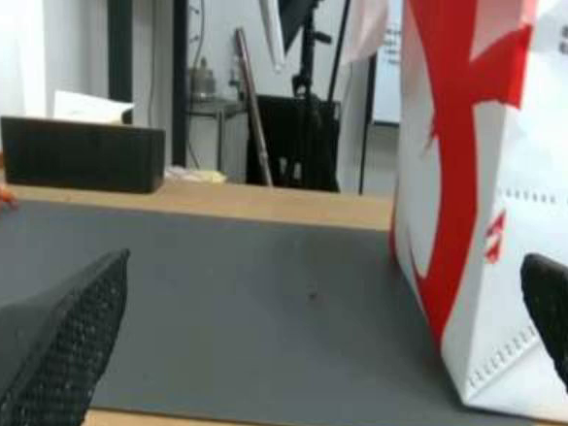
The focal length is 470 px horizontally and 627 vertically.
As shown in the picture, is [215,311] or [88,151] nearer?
[215,311]

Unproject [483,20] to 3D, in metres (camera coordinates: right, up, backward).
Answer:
(0.106, 0.077, -0.256)

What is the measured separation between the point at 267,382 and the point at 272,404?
0.063 feet

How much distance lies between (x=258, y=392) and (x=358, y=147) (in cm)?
256.5

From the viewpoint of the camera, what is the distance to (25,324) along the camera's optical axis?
0.294ft

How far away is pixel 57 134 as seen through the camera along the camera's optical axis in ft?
2.328

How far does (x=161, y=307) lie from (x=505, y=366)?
0.796ft

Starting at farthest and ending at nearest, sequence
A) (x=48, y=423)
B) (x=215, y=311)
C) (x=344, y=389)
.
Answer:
(x=215, y=311) > (x=344, y=389) > (x=48, y=423)

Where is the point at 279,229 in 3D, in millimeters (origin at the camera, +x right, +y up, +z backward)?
(-6, -17, -599)

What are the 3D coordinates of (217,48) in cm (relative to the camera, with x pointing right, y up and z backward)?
(-40.0, 73.7, -287.9)

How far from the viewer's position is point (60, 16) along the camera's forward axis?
0.901 meters

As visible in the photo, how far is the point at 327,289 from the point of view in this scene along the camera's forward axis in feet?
1.371

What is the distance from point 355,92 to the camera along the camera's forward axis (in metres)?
2.722

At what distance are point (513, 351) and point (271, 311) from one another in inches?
6.95

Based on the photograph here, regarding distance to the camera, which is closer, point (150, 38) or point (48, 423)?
point (48, 423)

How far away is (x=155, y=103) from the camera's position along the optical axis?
4.389ft

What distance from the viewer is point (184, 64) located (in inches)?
58.32

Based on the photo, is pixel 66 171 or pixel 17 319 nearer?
pixel 17 319

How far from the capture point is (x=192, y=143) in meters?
1.845

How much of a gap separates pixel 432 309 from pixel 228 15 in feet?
9.001

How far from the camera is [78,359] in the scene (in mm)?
97

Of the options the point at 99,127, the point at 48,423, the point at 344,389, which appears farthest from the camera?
the point at 99,127

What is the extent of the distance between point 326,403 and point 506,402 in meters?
0.098
